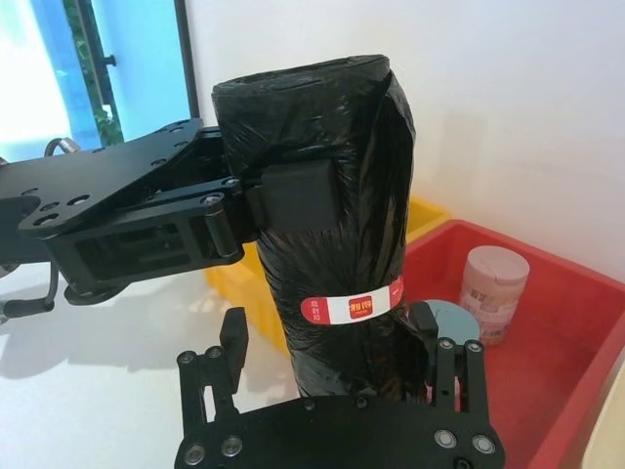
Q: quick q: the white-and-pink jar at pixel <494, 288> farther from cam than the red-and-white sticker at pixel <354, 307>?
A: yes
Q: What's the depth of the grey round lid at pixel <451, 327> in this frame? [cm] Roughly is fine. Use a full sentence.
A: Along the camera's viewing axis, the grey round lid at pixel <451, 327> is 25 cm out.
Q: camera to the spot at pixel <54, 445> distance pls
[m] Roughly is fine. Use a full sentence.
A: Measured from the camera, the spot at pixel <54, 445> is 0.28 m away.
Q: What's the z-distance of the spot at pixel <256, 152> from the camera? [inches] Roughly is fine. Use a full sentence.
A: The distance between the lens and the spot at pixel <256, 152> is 4 in.
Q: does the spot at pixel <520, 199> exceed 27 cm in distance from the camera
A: yes
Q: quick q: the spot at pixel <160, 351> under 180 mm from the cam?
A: no
